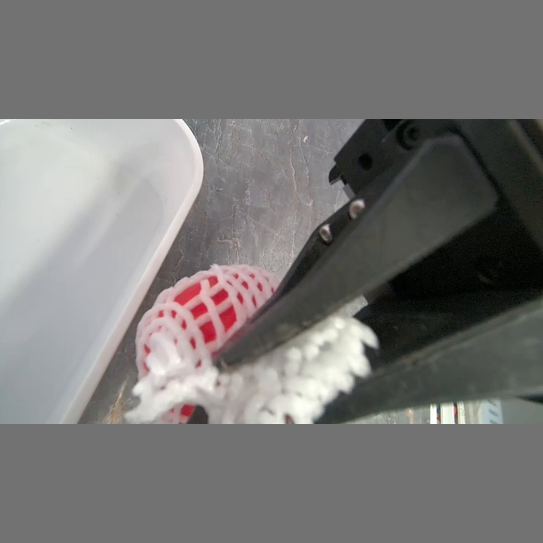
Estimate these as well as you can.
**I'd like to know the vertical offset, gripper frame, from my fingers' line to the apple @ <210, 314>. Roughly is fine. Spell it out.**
Up by thirty-six millimetres.

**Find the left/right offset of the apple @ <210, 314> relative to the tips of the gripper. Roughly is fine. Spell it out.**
Left by eleven millimetres.

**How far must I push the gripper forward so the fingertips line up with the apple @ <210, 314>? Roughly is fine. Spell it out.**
Six millimetres.

